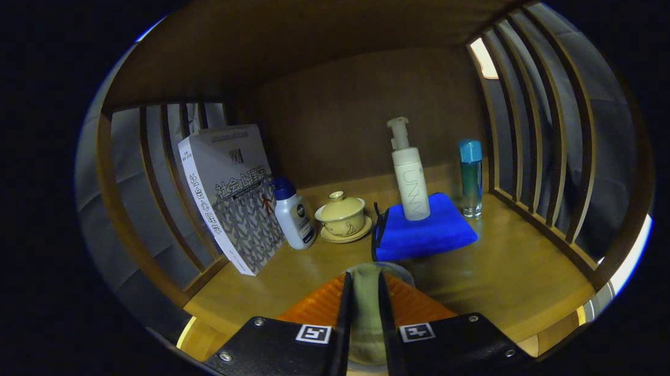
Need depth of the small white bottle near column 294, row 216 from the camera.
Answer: 0.288 meters
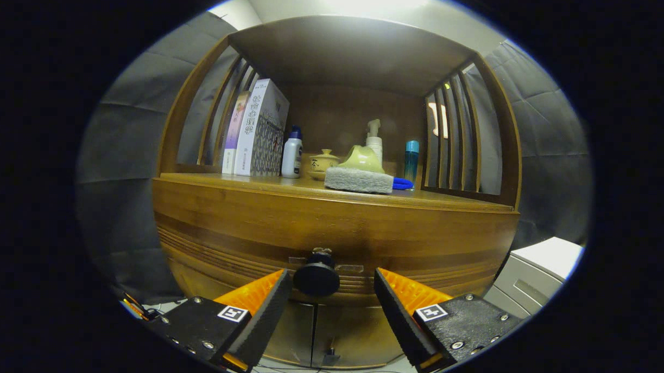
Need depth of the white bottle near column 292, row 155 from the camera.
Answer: 0.369 meters
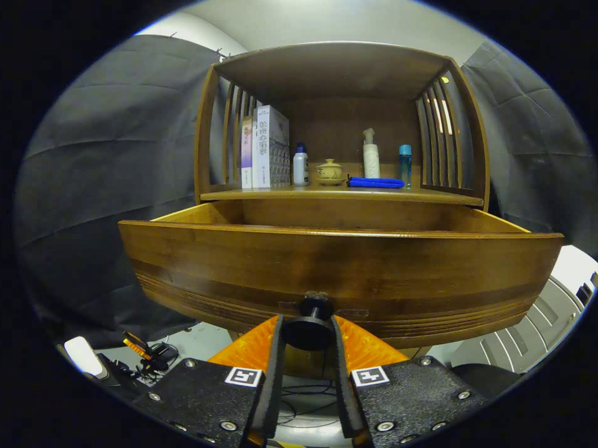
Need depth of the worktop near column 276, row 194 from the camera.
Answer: 0.317 meters
